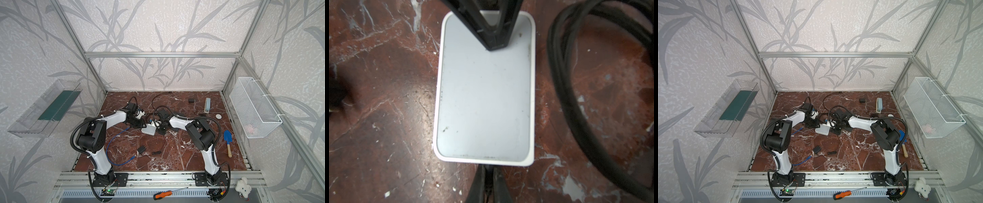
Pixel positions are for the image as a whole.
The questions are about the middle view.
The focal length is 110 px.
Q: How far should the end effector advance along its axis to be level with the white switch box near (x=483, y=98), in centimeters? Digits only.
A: 1.4
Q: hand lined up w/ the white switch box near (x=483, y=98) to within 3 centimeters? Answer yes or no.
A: no
